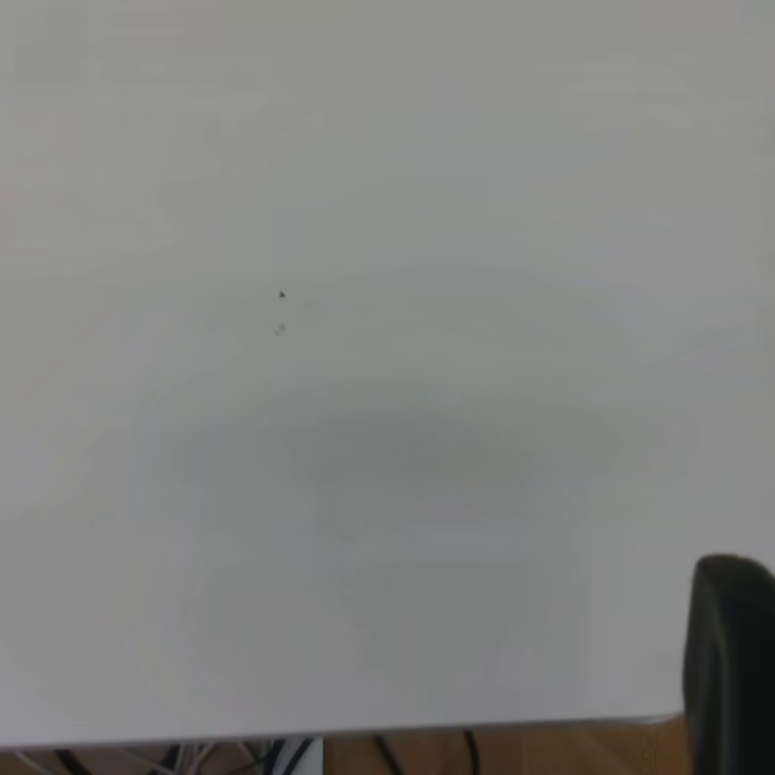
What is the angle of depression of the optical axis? 64 degrees.
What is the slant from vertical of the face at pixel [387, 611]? 90 degrees.
